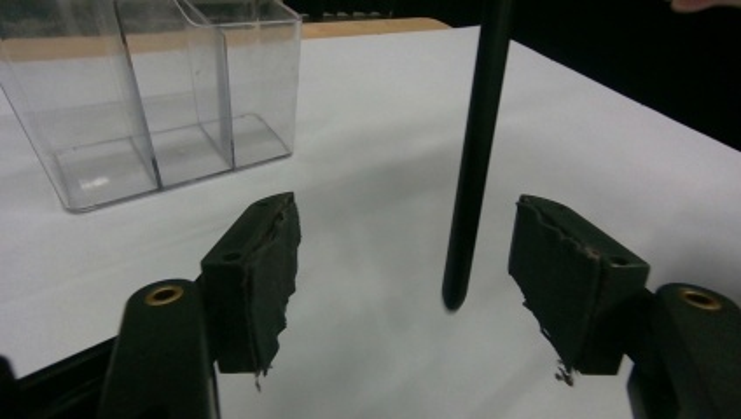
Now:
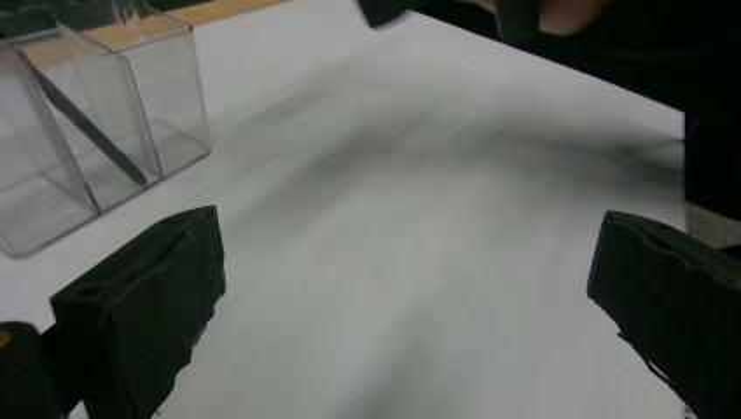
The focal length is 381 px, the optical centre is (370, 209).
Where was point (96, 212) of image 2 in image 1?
[158, 186]
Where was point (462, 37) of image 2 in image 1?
[601, 96]
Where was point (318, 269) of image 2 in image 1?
[360, 317]
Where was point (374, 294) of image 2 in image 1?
[418, 370]
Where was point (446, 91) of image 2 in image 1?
[569, 150]
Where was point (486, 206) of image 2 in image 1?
hidden
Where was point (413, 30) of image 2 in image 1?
[545, 79]
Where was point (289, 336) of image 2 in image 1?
[297, 389]
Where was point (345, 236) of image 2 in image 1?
[403, 285]
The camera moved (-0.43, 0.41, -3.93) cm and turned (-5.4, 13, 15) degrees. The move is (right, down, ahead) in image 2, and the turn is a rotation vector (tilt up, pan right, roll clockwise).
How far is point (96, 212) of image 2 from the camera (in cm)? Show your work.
Match in image 1: (158, 186)
Lens distortion: small
With the camera's turn undone = (158, 186) rotated by (5.4, -13, -15) degrees = (22, 221)
Shift in x = 22 − 96 = -74 px
Pixels from centre = 22 − 370 = -348 px
Depth = (focal length × move right − pixels from centre × move ahead) / shift = (381 × (-0.43) − (-348) × (-3.93)) / (-74) = (-163.83 − 1367.64) / (-74) = -1531.47 / (-74) = 20.7 cm
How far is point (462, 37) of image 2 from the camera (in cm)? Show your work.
Match in image 1: (601, 96)
Lens distortion: small
With the camera's turn undone = (601, 96) rotated by (5.4, -13, -15) degrees = (464, 26)
Shift in y = 26 − 37 = -11 px
Pixels from centre = 26 − 209 = -183 px
Depth = (focal length × move down − pixels from centre × move ahead) / shift = (381 × 0.41 − (-183) × (-3.93)) / (-11) = (156.21 − 719.19) / (-11) = -562.98 / (-11) = 51.2 cm
